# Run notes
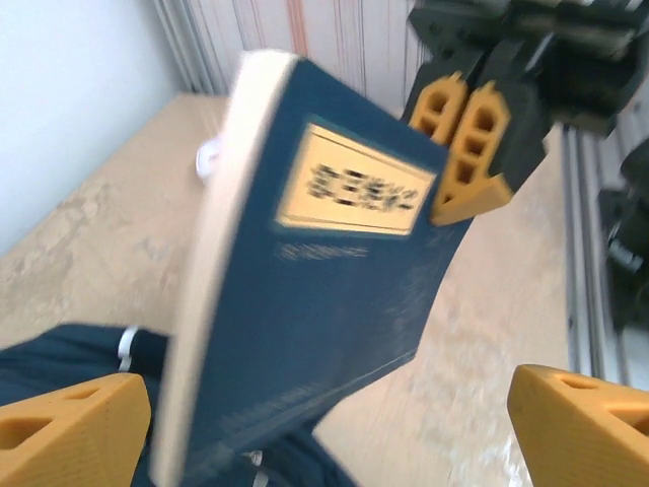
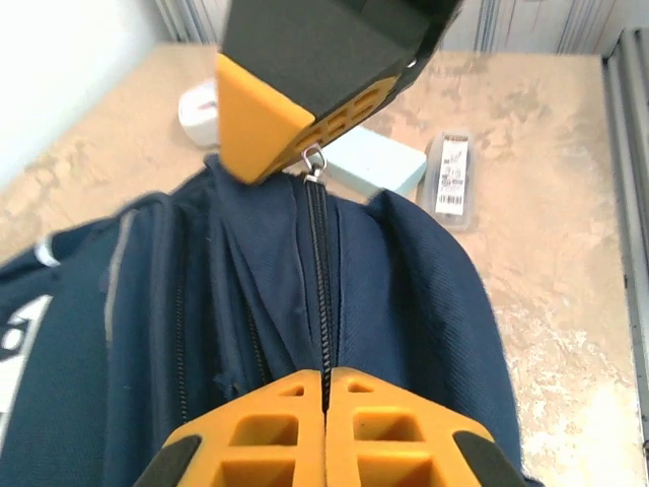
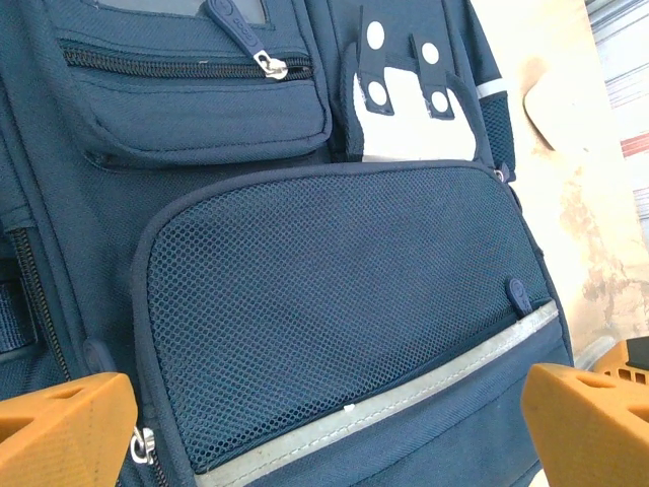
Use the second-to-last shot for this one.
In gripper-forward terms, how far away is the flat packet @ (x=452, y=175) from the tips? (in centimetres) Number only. 31.7
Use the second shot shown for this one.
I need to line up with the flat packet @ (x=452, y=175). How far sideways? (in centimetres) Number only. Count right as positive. 12.4
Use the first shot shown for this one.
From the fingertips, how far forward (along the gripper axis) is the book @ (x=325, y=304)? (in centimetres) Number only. 4.9
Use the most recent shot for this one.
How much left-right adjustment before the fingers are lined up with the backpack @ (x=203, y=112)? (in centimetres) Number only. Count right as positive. -4.9
